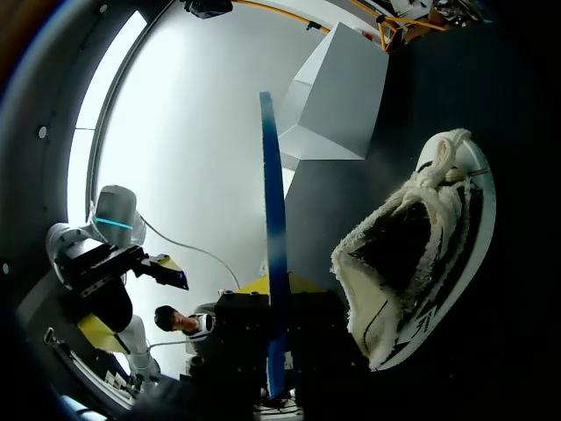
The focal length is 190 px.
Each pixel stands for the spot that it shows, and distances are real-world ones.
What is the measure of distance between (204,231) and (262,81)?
4.682 ft

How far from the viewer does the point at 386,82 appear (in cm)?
27.2

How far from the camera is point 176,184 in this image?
4.616ft

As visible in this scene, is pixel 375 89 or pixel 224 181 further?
pixel 224 181

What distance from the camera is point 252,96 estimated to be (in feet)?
4.308

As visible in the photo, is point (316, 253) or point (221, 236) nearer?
point (316, 253)

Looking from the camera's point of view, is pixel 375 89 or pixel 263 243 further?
pixel 263 243

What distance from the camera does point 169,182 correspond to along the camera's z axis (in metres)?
1.386

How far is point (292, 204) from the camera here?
0.612 meters

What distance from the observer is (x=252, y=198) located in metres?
1.586

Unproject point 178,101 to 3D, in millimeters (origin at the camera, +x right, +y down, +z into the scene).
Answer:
(-883, -919, 1190)

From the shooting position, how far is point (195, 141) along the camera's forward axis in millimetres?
1337

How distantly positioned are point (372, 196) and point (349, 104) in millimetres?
166

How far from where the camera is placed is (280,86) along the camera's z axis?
132.1 centimetres

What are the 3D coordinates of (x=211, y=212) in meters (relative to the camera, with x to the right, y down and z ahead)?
(-0.620, 0.029, 1.545)

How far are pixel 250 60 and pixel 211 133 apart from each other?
2.456 ft

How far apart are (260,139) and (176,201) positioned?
912 millimetres

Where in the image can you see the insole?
(270, 202)
